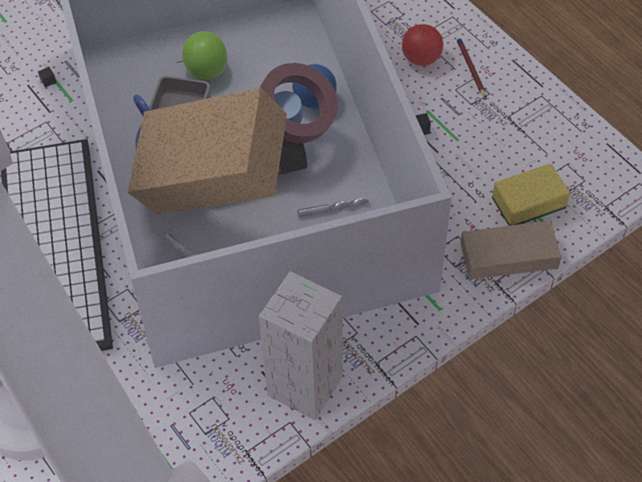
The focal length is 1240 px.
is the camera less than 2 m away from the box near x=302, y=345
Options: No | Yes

Yes

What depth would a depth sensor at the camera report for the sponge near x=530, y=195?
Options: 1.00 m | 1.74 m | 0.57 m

1.74 m

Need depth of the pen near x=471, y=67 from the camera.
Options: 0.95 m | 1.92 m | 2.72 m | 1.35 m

1.92 m

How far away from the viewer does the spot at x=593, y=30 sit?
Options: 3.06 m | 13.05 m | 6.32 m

3.06 m

